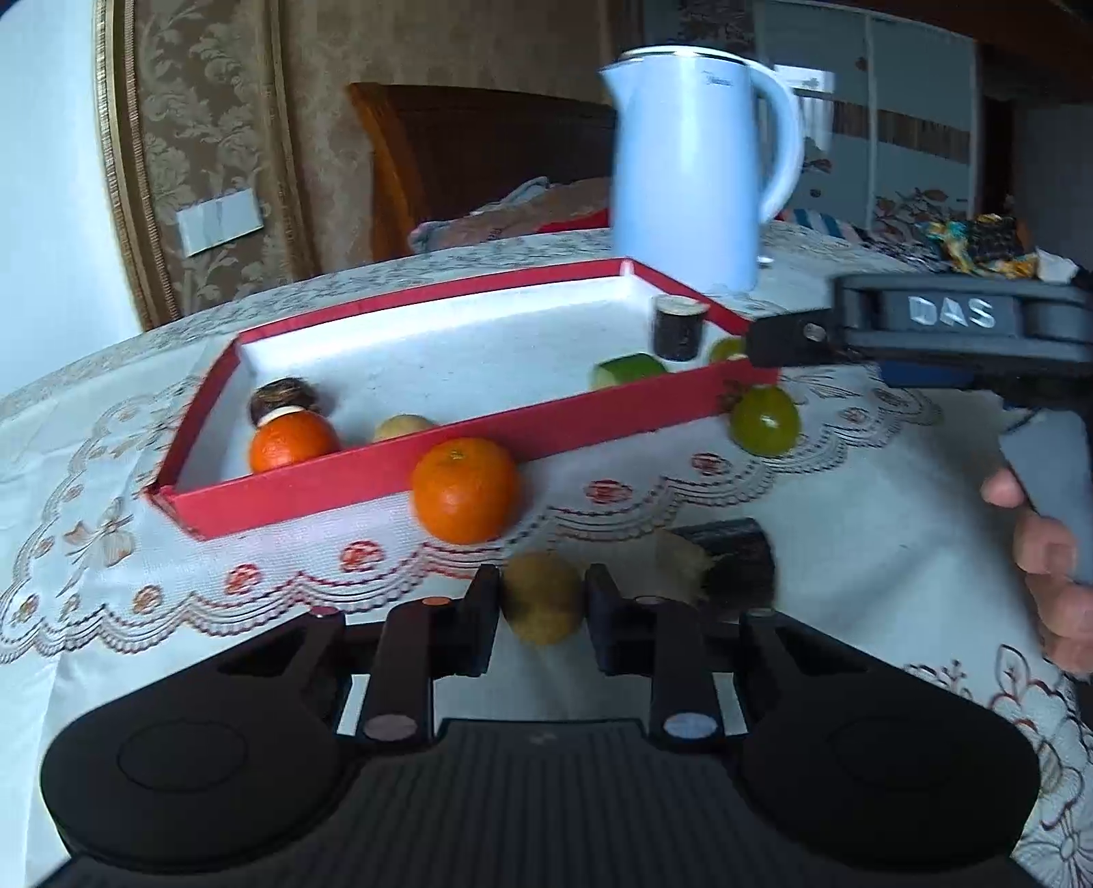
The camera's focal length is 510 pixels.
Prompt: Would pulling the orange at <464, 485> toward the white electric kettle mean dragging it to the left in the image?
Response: no

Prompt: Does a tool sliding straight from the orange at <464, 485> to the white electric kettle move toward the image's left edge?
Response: no

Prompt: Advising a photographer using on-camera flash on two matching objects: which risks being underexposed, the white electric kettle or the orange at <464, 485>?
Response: the white electric kettle

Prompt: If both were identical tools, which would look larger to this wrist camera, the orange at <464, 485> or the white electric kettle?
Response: the orange

